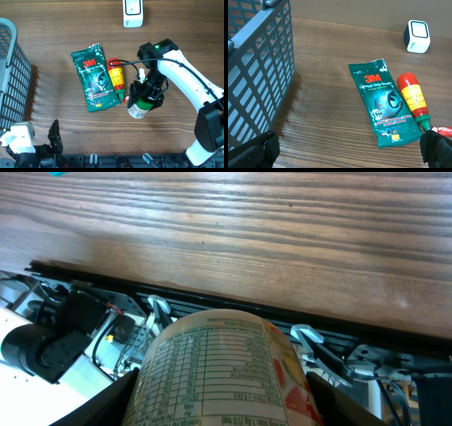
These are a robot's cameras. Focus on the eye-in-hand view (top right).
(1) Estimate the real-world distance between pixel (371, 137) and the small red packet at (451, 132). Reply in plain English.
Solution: The real-world distance between pixel (371, 137) and the small red packet at (451, 132) is approximately 23.0 cm.
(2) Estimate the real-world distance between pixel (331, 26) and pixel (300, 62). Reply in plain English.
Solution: The real-world distance between pixel (331, 26) and pixel (300, 62) is approximately 26.0 cm.
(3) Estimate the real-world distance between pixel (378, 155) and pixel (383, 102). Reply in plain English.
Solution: The real-world distance between pixel (378, 155) and pixel (383, 102) is approximately 14.8 cm.
